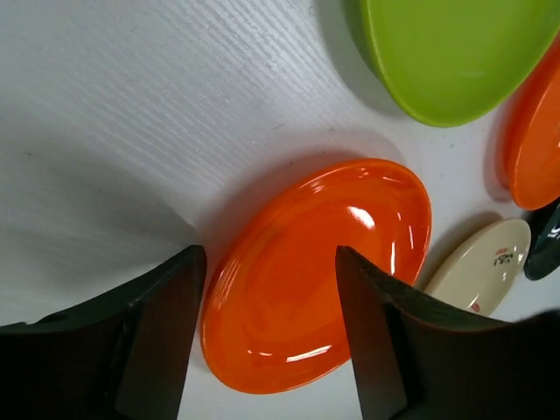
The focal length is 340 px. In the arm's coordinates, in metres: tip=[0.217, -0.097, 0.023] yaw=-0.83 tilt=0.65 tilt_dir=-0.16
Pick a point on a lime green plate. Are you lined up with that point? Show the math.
Lime green plate: pixel (450, 57)
Going straight down, the gripper lands at: (257, 240)
Error right in the picture ≈ 0.110 m
Error up in the picture ≈ 0.073 m
Picture right, in the arm's axes = (cos(yaw), sin(yaw)) = (cos(-0.83), sin(-0.83)) = (0.675, -0.738)
Picture up, in the arm's axes = (-sin(yaw), cos(yaw)) = (0.738, 0.675)
Move = error right × picture right + error up × picture up = 0.110 × (0.675, -0.738) + 0.073 × (0.738, 0.675) = (0.128, -0.032) m
Target = tip + move = (0.217, -0.097) + (0.128, -0.032) = (0.345, -0.129) m
Length of the move = √(0.128² + (-0.032)²) = 0.132 m
Lined up (within 0.02 m)? 0.132 ≥ 0.02, so no
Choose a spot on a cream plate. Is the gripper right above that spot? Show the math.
Cream plate: pixel (473, 280)
Going straight down, the gripper lands at: (257, 240)
Error right in the picture ≈ 0.228 m
Error up in the picture ≈ -0.127 m
Picture right, in the arm's axes = (cos(yaw), sin(yaw)) = (cos(-0.83), sin(-0.83)) = (0.675, -0.738)
Picture up, in the arm's axes = (-sin(yaw), cos(yaw)) = (0.738, 0.675)
Move = error right × picture right + error up × picture up = 0.228 × (0.675, -0.738) + (-0.127) × (0.738, 0.675) = (0.060, -0.254) m
Target = tip + move = (0.217, -0.097) + (0.060, -0.254) = (0.277, -0.351) m
Length of the move = √(0.060² + (-0.254)²) = 0.261 m
Lined up (within 0.02 m)? 0.261 ≥ 0.02, so no
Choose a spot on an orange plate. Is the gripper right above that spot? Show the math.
Orange plate: pixel (273, 336)
Going straight down, the gripper lands at: (257, 240)
Error right in the picture ≈ 0.008 m
Error up in the picture ≈ -0.071 m
Picture right, in the arm's axes = (cos(yaw), sin(yaw)) = (cos(-0.83), sin(-0.83)) = (0.675, -0.738)
Picture up, in the arm's axes = (-sin(yaw), cos(yaw)) = (0.738, 0.675)
Move = error right × picture right + error up × picture up = 0.008 × (0.675, -0.738) + (-0.071) × (0.738, 0.675) = (-0.047, -0.054) m
Target = tip + move = (0.217, -0.097) + (-0.047, -0.054) = (0.170, -0.151) m
Length of the move = √((-0.047)² + (-0.054)²) = 0.072 m
Lined up (within 0.02 m)? 0.072 ≥ 0.02, so no
